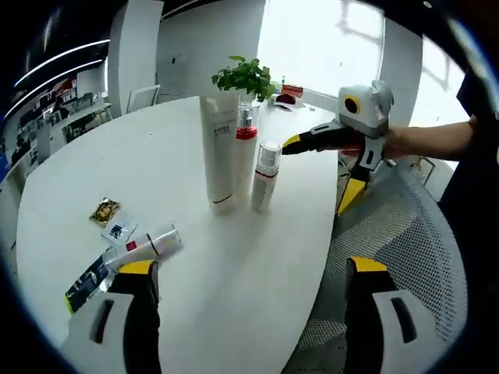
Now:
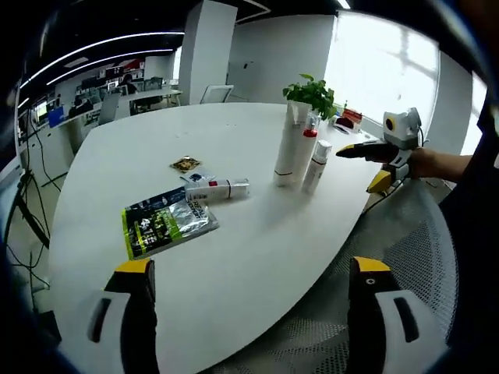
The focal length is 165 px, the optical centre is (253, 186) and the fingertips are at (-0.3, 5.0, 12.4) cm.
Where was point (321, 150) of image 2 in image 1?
[268, 156]
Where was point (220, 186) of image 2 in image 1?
[140, 247]
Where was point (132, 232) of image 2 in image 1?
out of view
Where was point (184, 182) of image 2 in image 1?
[106, 243]
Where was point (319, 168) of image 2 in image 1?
[269, 182]
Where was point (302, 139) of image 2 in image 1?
[236, 143]
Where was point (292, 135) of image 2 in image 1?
[218, 146]
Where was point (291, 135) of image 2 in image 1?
[217, 146]
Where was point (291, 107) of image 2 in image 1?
[208, 107]
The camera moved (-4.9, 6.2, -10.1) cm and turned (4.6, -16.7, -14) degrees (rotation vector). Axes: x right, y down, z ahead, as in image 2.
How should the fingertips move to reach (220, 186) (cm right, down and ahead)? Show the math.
Match in image 1: (140, 247)
Lens distortion: too large to triangulate
Estimated depth ≈ 29.6 cm
Right of the camera = (x - centre x) × depth / focal length = (220 - 253) × 29.6 / 165 = -5.9 cm
Down from the camera = (y - centre y) × depth / focal length = (186 - 186) × 29.6 / 165 = 0.0 cm
From the fingertips = (right, down, depth) - fingertips = (-5.9, 0.0, 29.6) - (-0.3, 5.0, 12.4) = (-5.6, -5.0, 17.2) cm
Between the fingers? no
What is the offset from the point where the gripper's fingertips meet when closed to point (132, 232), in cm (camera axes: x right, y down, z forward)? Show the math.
Match in image 1: out of view, so can't triangulate
Estimated depth ≈ 21.0 cm
Right of the camera ≈ -19.7 cm
Down from the camera ≈ 7.6 cm
From the fingertips = (right, down, depth) - fingertips = (-19.7, 7.6, 21.0) - (-0.3, 5.0, 12.4) = (-19.4, 2.6, 8.6) cm
Between the fingers? no
